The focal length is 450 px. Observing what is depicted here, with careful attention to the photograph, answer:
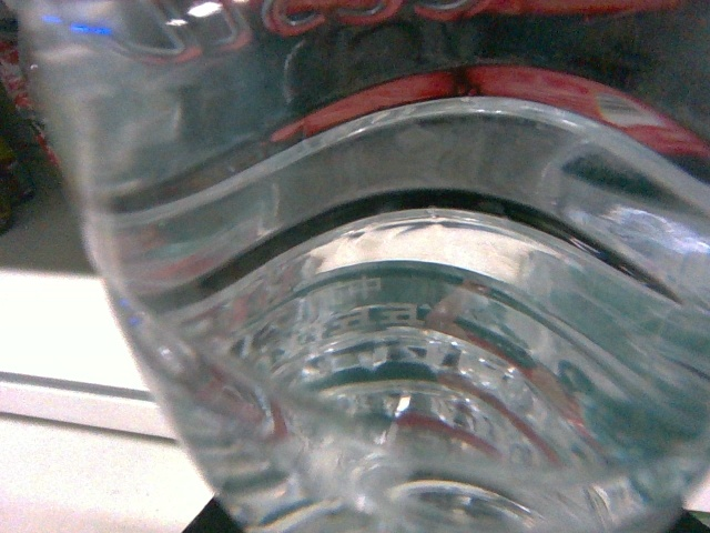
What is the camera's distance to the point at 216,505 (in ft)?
0.262

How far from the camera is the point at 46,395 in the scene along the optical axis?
31.1cm

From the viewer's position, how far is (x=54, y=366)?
33.0 cm

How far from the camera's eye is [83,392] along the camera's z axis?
1.029 feet

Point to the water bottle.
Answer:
[377,334]
